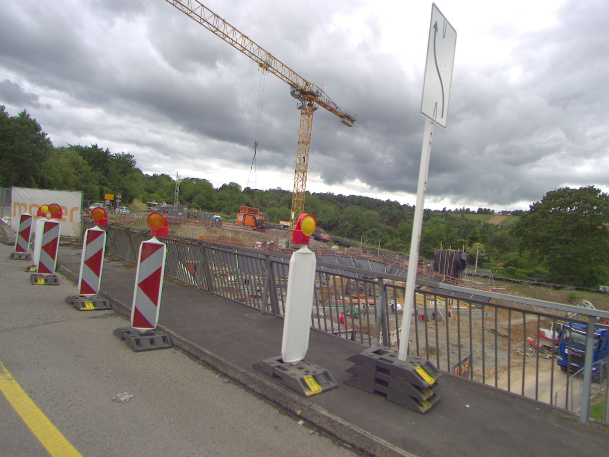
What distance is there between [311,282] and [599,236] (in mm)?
87245

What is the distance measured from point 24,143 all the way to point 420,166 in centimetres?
5541

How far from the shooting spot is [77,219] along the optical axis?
1561 cm

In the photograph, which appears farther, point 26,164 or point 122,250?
point 26,164

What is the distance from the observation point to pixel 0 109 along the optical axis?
4671cm

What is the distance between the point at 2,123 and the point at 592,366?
6264 centimetres

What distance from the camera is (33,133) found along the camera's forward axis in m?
47.8

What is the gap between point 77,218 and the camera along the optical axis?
15623 millimetres

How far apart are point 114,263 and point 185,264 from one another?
2.86 m

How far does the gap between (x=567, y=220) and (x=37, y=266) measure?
80421 mm

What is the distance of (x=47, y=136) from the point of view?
49.1m

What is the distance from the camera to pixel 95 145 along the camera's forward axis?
79.8 m

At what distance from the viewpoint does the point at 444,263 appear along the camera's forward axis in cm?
6077

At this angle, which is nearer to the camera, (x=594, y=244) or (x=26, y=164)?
(x=26, y=164)

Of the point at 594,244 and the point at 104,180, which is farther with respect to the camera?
the point at 104,180

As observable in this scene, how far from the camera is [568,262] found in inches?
2873

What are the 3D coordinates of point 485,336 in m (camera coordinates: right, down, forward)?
(16.59, 9.46, 33.24)

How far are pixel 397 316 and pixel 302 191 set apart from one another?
3451 cm

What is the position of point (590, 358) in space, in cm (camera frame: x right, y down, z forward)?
(1947, 852, 2435)

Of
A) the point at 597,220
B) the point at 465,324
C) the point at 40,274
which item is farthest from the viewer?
the point at 597,220

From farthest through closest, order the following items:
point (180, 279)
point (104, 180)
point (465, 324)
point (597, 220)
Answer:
point (104, 180) > point (597, 220) > point (465, 324) > point (180, 279)

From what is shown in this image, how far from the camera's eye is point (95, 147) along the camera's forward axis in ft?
263

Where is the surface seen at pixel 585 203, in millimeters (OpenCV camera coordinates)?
(52223, -4494, 67057)
